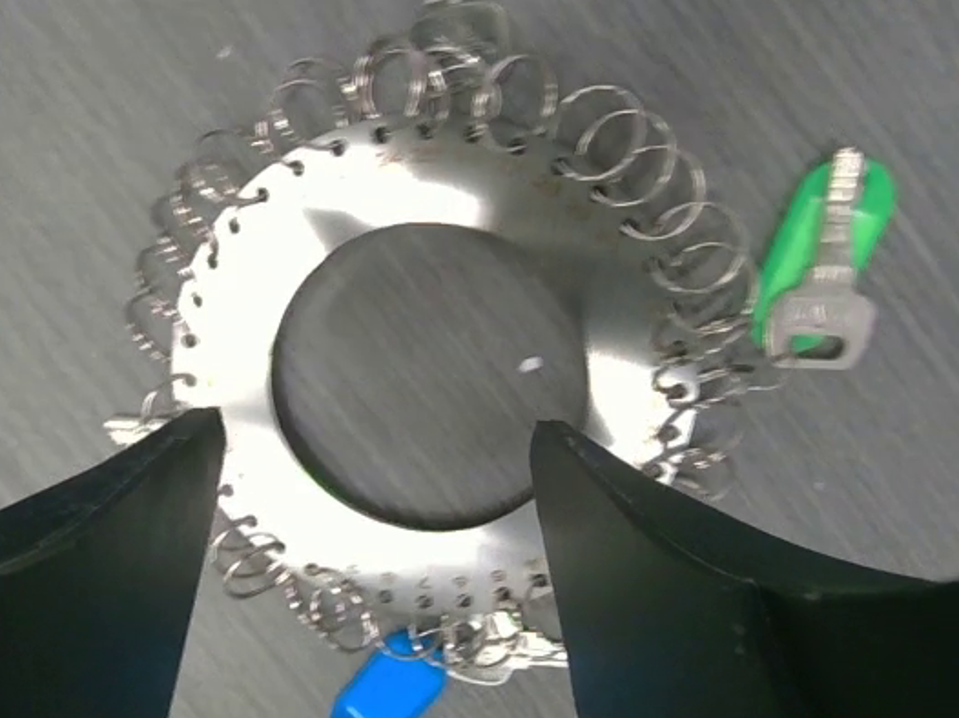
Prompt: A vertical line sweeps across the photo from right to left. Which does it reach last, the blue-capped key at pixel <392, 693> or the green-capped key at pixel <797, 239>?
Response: the blue-capped key

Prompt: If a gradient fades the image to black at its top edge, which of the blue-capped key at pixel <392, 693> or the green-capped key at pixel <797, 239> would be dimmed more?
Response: the green-capped key

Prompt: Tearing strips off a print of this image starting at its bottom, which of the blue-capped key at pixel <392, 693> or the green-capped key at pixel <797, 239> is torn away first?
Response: the blue-capped key

